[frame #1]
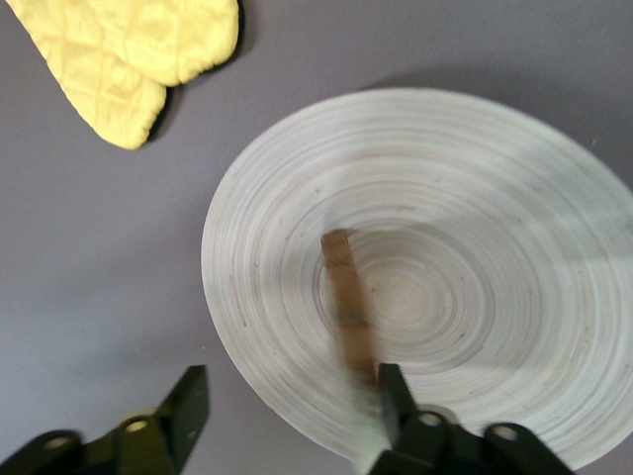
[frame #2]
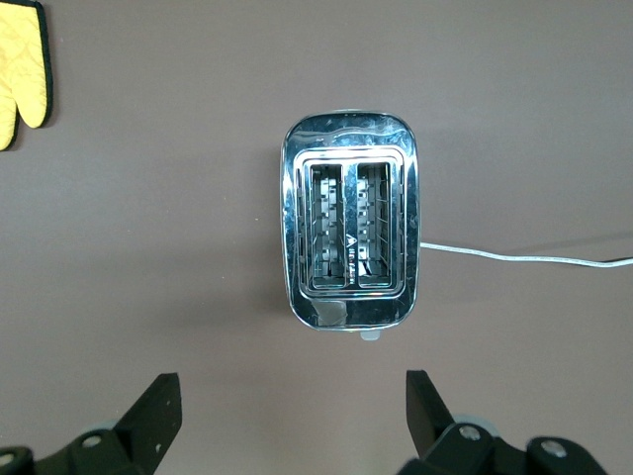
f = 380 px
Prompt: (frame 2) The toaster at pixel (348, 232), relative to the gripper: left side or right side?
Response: right

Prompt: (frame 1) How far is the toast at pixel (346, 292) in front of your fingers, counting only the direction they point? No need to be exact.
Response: about 5 cm

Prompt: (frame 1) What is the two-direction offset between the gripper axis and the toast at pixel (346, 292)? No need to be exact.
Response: 3 cm right, then 2 cm up

